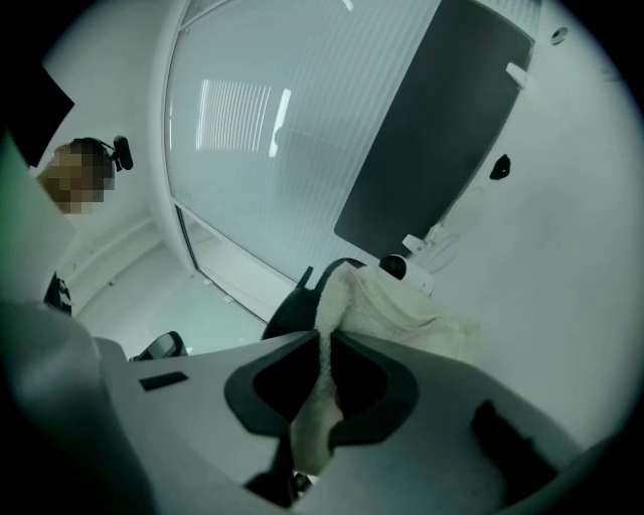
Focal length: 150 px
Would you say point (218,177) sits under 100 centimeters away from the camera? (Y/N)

Y.

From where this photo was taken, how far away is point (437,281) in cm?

25.5 centimeters.

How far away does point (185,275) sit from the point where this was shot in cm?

146.1 centimeters.

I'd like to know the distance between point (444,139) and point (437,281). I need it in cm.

30.3 centimeters.

